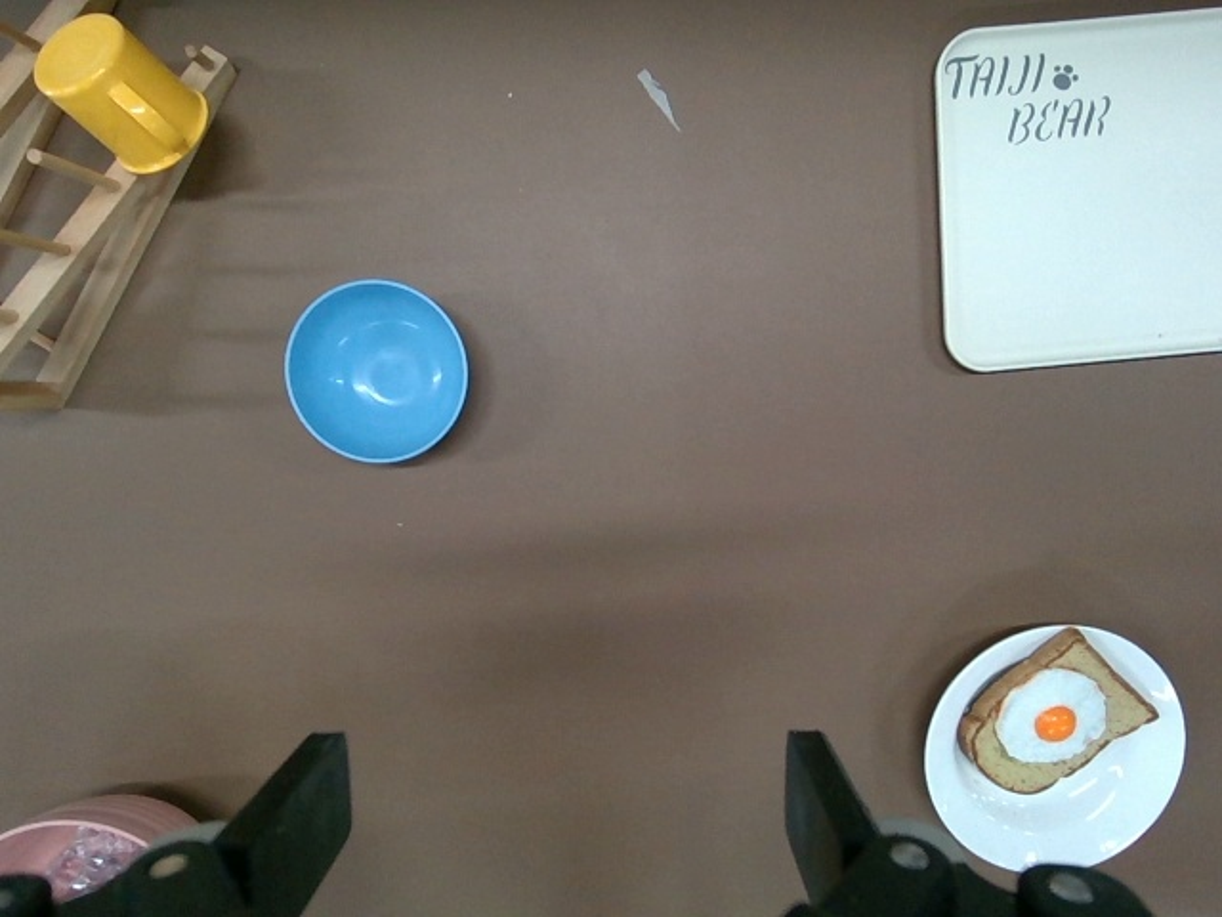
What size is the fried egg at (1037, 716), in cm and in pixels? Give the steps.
Real size ≈ 8.7 cm
Edge pixels: (999, 716), (1104, 716)
Size in pixels = 1104 − 999 = 105 px
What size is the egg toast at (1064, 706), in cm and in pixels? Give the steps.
Real size ≈ 13.5 cm
Edge pixels: (980, 768), (1114, 670)
Size in pixels = √((1114 − 980)² + (768 − 670)²) = 166 px
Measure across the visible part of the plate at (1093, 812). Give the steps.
Real size ≈ 22.8 cm
Edge pixels: (924, 756), (1185, 736)
Size in pixels = √((1185 − 924)² + (756 − 736)²) = 262 px
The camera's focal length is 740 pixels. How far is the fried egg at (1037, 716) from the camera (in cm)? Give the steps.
Distance from the camera = focal length × real size ÷ size in pixels = 740 × 8.7 ÷ 105 = 61.3 cm
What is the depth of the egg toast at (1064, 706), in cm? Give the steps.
Distance from the camera = focal length × real size ÷ size in pixels = 740 × 13.5 ÷ 166 = 60.2 cm
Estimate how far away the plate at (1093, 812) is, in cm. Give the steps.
Distance from the camera = focal length × real size ÷ size in pixels = 740 × 22.8 ÷ 262 = 64.4 cm
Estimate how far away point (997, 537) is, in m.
0.63
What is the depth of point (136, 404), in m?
0.59
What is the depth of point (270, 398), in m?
0.60
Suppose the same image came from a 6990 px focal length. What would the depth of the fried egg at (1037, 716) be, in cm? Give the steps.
Distance from the camera = focal length × real size ÷ size in pixels = 6990 × 8.7 ÷ 105 = 579.2 cm
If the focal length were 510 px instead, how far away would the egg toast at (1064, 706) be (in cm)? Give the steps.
Distance from the camera = focal length × real size ÷ size in pixels = 510 × 13.5 ÷ 166 = 41.5 cm
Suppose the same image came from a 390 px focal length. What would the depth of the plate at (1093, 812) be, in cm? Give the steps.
Distance from the camera = focal length × real size ÷ size in pixels = 390 × 22.8 ÷ 262 = 33.9 cm
